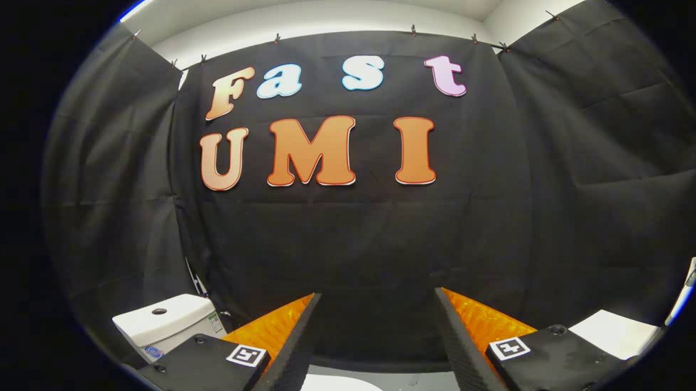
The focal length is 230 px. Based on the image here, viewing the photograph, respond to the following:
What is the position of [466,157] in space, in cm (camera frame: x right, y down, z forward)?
(51.2, -19.8, 91.3)

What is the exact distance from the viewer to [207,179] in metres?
1.103

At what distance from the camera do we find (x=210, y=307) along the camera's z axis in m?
0.564

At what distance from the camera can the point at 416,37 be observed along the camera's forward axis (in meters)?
1.022

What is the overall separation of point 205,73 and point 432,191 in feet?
5.684

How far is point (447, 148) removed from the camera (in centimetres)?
93.1

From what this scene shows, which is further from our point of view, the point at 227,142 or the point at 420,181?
the point at 227,142

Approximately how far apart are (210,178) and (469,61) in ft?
5.266

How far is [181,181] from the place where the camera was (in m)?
1.135

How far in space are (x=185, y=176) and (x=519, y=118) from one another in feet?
6.198

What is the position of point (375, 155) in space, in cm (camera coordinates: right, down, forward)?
(11.3, -19.3, 96.6)

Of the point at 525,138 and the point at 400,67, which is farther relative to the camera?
the point at 400,67

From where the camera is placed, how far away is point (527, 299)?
0.759 m

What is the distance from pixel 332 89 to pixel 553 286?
61.52 inches

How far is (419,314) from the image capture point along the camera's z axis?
882 millimetres

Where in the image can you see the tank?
[164, 324]

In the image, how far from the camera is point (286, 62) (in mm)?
1088

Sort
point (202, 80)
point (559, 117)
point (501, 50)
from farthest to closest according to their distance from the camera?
1. point (202, 80)
2. point (501, 50)
3. point (559, 117)
